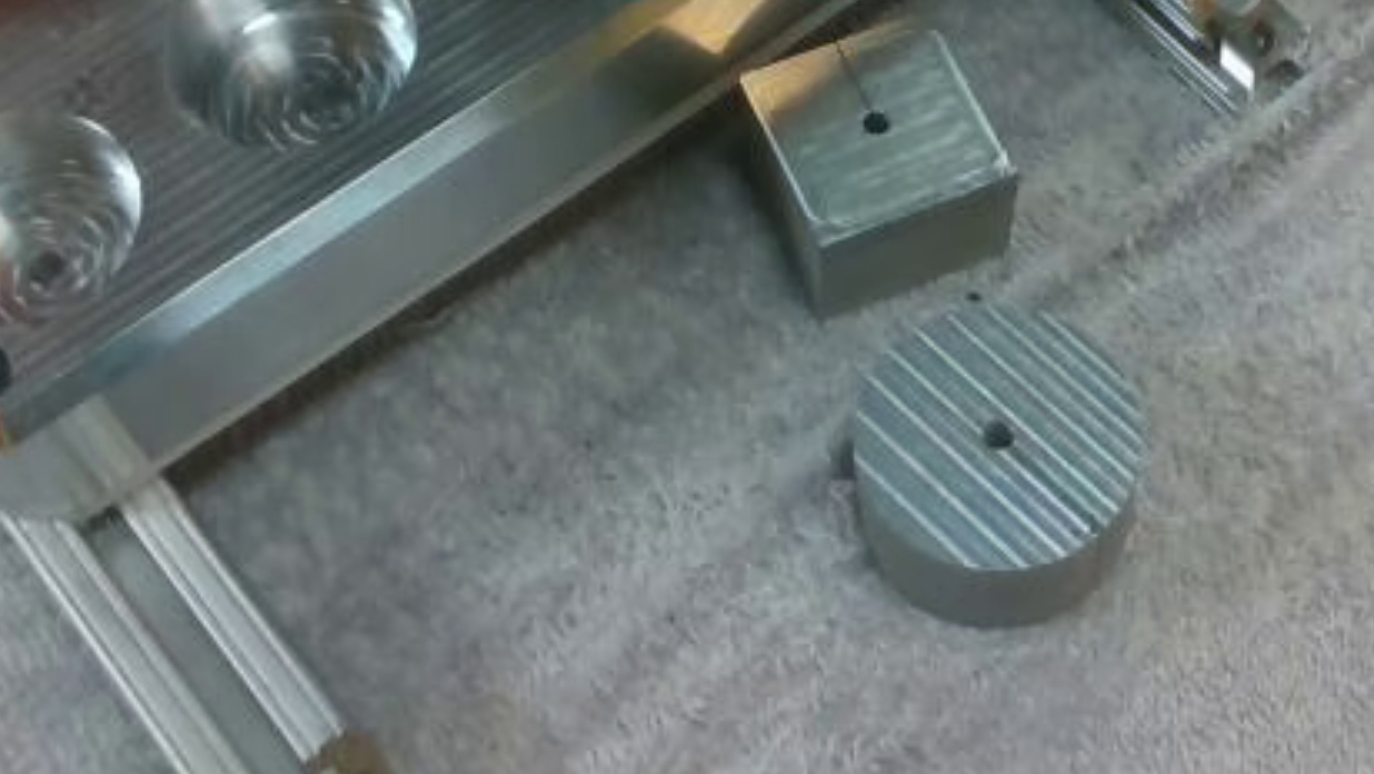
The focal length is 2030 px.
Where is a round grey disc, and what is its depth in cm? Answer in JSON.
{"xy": [995, 435], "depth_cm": 34.1}
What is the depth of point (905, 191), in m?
0.362
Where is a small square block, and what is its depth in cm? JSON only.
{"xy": [892, 171], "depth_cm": 36.4}
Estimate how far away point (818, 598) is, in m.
0.357
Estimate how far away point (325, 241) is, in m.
0.330
